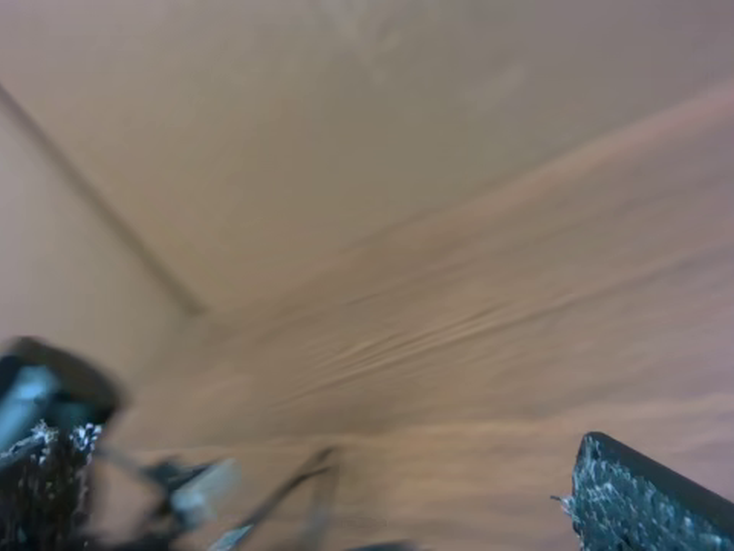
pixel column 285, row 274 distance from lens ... 92.1 cm
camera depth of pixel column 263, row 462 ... 47.6 cm
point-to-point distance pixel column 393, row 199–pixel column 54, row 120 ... 68.8 cm
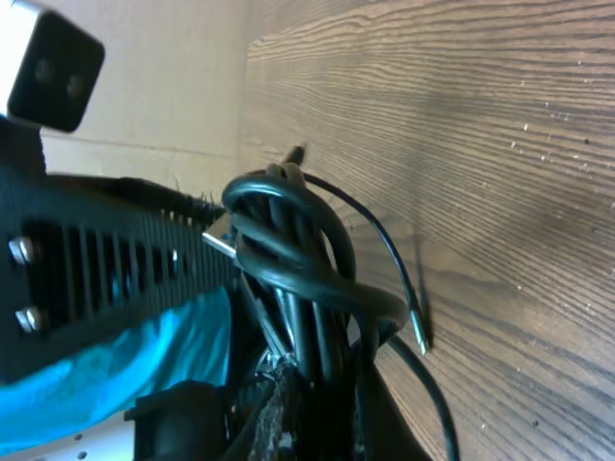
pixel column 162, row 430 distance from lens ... 33.4 cm
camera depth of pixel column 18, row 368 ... 13.0 cm
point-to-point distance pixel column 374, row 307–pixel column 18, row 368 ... 11.2 cm
